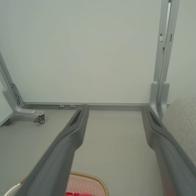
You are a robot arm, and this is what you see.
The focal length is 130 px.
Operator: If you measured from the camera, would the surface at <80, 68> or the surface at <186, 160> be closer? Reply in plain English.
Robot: Going with the surface at <186, 160>.
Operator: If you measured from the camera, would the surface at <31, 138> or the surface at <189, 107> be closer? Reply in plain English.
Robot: Going with the surface at <189, 107>.
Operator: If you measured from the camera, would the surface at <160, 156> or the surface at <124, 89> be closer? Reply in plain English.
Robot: Going with the surface at <160, 156>.
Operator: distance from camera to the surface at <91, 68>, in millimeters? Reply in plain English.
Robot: Approximately 814 mm.
